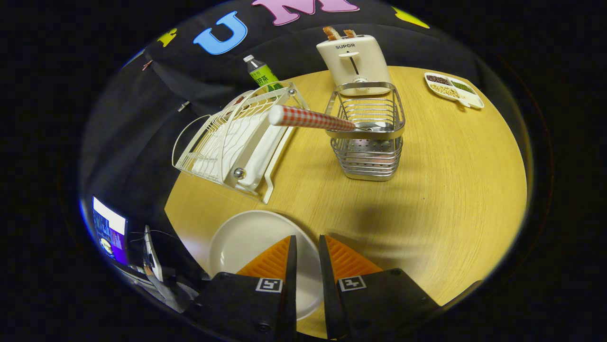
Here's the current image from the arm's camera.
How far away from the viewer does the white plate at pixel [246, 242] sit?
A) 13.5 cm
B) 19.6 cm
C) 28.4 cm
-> B)
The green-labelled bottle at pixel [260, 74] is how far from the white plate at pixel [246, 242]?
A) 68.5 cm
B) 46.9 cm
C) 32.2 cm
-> B)
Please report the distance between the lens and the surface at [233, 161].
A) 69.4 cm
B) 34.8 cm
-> B)
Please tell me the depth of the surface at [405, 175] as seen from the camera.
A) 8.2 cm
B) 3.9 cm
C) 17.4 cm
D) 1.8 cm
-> C)
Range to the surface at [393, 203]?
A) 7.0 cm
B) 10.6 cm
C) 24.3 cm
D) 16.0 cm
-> D)
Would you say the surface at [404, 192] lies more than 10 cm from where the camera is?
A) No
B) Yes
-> B)
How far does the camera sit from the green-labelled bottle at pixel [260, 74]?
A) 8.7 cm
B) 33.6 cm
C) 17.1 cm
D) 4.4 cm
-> B)
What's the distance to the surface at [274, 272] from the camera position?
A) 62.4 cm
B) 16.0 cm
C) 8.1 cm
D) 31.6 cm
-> C)
